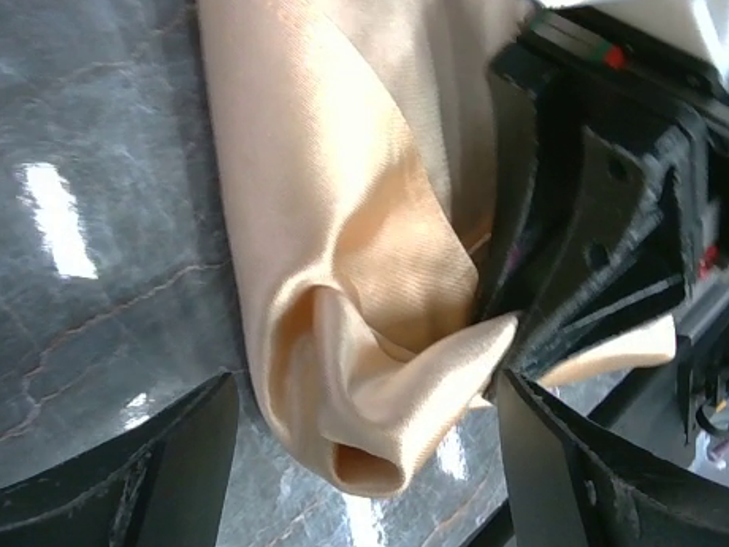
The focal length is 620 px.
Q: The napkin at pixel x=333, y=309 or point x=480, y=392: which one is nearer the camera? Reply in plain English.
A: Comparing how far the napkin at pixel x=333, y=309 and point x=480, y=392 are from the camera, the nearer is the napkin at pixel x=333, y=309.
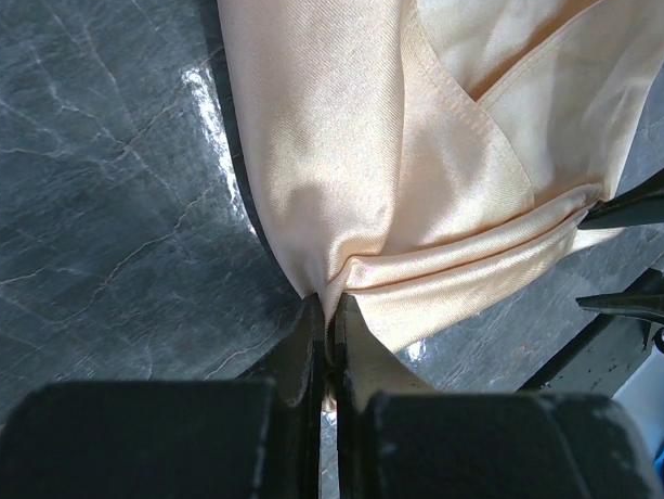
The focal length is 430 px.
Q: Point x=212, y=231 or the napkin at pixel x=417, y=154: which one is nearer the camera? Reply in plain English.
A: Comparing how far point x=212, y=231 and the napkin at pixel x=417, y=154 are from the camera, the nearer is point x=212, y=231.
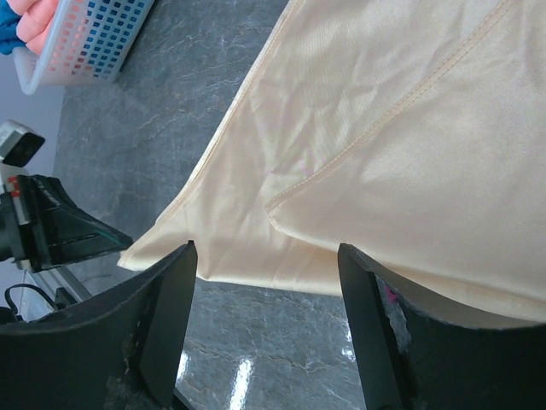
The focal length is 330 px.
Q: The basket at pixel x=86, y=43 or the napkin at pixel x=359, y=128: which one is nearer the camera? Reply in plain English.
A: Comparing how far the basket at pixel x=86, y=43 and the napkin at pixel x=359, y=128 are from the camera, the nearer is the napkin.
